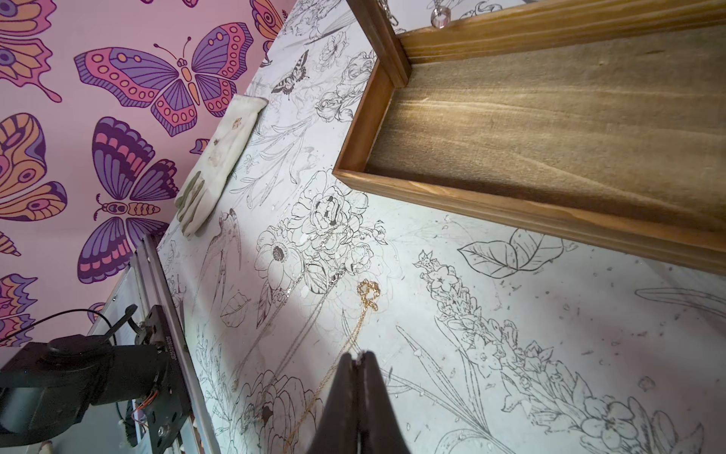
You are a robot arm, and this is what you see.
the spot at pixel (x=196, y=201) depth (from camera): 44.9 cm
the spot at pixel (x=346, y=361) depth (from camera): 8.7 cm
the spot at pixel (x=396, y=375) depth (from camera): 19.8 cm
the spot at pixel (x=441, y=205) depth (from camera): 20.4 cm
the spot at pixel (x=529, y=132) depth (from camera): 19.5 cm
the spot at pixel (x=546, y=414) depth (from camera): 14.8 cm
